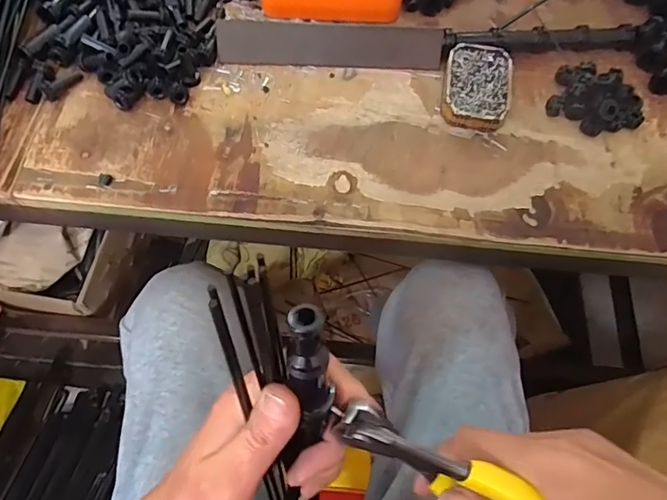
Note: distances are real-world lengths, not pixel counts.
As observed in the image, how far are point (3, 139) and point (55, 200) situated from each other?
7.8 centimetres

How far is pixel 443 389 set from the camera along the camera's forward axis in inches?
17.00

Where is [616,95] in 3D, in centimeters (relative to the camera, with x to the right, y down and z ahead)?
(26.2, -14.3, 45.4)

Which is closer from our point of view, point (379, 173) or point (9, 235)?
point (379, 173)

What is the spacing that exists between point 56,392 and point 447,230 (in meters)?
0.938

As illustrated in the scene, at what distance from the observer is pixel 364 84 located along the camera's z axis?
47.6 cm

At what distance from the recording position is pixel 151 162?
432mm

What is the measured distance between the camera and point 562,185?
437 millimetres

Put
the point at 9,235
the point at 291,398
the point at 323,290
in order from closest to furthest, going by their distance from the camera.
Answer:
1. the point at 291,398
2. the point at 9,235
3. the point at 323,290

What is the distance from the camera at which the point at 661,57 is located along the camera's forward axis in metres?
0.471

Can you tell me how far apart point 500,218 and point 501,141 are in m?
0.082

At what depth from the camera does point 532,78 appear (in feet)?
1.597

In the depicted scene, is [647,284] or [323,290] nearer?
[647,284]

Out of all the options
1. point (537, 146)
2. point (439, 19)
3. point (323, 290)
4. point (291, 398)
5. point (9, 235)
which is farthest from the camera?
point (323, 290)

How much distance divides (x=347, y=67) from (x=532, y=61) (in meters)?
0.189

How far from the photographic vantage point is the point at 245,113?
0.458 metres

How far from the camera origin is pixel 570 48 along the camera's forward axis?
1.653 feet

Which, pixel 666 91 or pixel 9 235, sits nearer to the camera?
pixel 666 91

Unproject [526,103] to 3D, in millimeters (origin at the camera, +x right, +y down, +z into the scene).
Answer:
(186, -142, 474)

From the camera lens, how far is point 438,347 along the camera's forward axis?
0.442 meters

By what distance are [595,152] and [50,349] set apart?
3.738 ft

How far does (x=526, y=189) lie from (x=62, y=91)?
0.431 meters

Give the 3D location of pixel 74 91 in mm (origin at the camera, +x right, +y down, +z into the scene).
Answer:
(-240, -147, 456)
